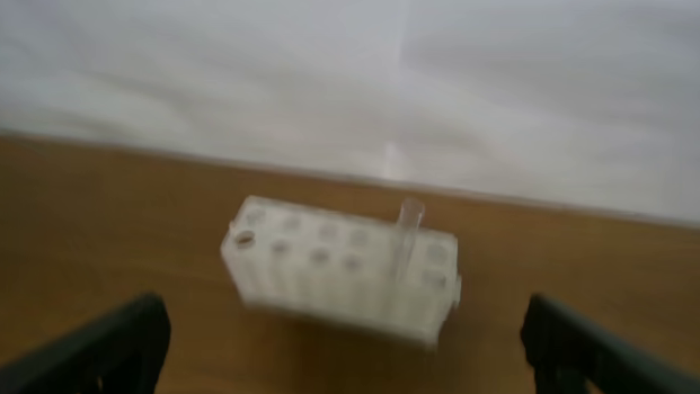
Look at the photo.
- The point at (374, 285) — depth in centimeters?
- About 27.1 centimeters.
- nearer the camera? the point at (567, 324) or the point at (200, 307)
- The point at (567, 324).
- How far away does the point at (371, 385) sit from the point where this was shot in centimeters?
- About 30.2 centimeters.
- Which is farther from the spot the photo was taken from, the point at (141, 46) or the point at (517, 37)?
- The point at (141, 46).
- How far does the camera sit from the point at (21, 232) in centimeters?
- About 39.7 centimeters.
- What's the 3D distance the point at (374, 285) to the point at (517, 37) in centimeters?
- About 24.0 centimeters.
